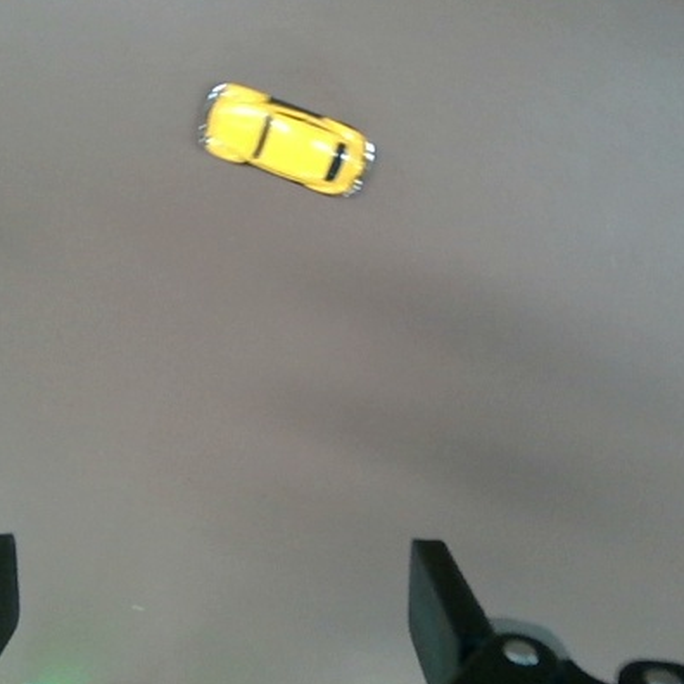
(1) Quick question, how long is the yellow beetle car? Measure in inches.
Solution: 4.5
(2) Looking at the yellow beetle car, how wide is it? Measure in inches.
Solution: 1.7
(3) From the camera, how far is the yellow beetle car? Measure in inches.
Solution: 16.5
